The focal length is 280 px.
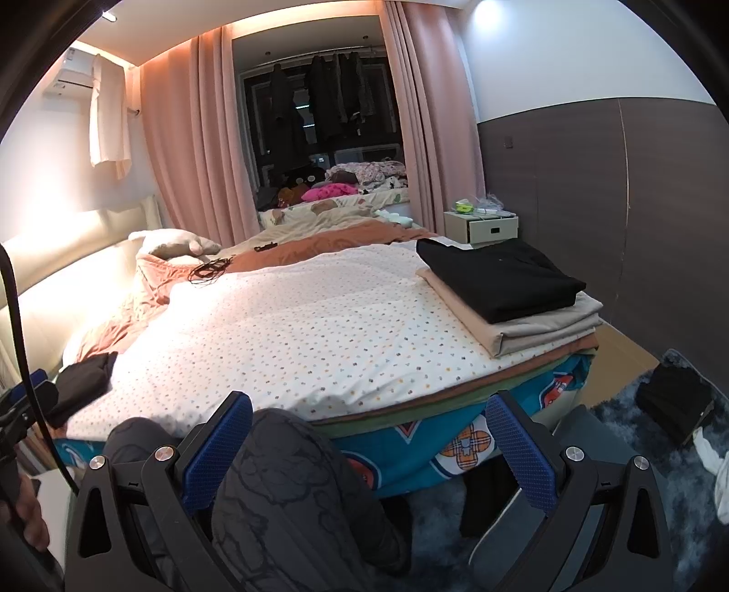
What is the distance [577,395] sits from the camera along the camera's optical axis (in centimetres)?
55.7

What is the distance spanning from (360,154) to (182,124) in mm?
1836

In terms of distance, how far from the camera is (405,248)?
1154mm

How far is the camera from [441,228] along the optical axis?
2043mm

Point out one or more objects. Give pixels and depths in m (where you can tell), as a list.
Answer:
- dark bag [675,405]
- white nightstand [483,226]: 1.693 m

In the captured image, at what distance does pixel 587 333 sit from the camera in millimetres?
494

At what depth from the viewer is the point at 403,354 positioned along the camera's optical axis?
1.667 feet

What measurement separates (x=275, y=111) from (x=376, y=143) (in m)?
1.230

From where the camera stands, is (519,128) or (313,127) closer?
(519,128)

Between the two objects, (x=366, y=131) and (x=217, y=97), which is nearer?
(x=217, y=97)

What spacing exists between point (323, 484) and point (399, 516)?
464 millimetres

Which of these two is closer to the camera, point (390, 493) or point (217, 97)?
point (390, 493)

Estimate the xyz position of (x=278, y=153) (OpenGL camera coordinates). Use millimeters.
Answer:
(-752, 1359, -2017)

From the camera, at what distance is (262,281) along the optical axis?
1094 mm

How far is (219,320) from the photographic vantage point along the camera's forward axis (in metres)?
0.824

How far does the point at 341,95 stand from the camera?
182.4cm

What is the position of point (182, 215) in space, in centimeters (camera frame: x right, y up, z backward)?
(-142.4, 75.8, -172.9)

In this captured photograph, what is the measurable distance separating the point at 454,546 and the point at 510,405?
674 mm
